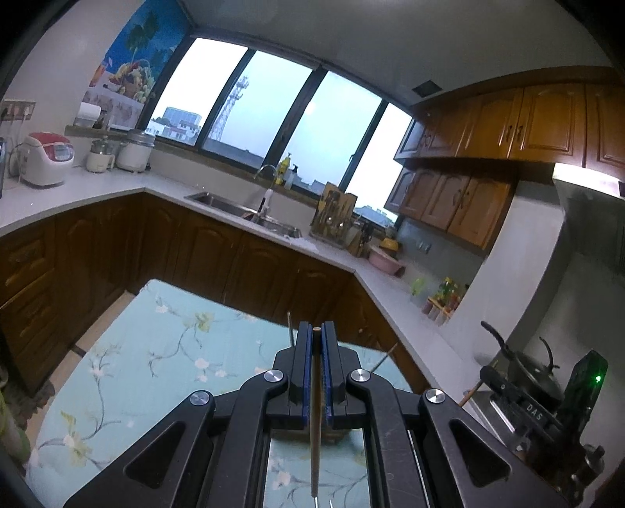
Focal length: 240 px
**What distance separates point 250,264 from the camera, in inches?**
~54.5 in

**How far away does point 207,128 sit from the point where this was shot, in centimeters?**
~161.4 cm

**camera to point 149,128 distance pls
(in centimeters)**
~148.6 cm

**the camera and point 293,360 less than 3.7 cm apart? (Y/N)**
N

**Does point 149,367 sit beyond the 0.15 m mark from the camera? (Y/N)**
Y

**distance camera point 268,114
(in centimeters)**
~167.8 cm

